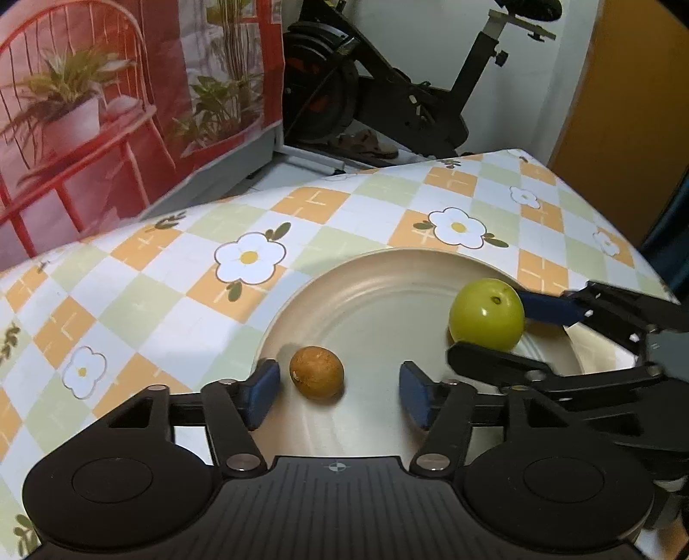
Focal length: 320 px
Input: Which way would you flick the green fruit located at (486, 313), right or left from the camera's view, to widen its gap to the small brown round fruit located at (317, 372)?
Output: right
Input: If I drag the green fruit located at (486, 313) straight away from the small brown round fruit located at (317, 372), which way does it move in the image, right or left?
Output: right
